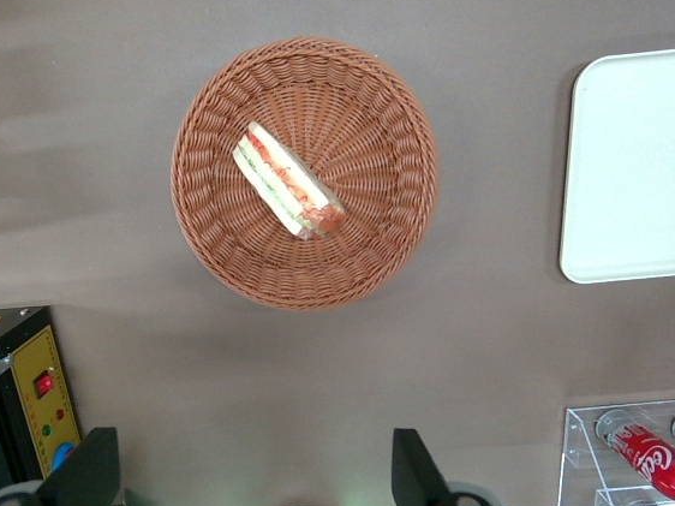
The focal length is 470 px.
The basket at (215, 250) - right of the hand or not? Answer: no
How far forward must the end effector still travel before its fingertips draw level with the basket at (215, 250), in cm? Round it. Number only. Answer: 40
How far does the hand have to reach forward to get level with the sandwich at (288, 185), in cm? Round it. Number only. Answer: 32
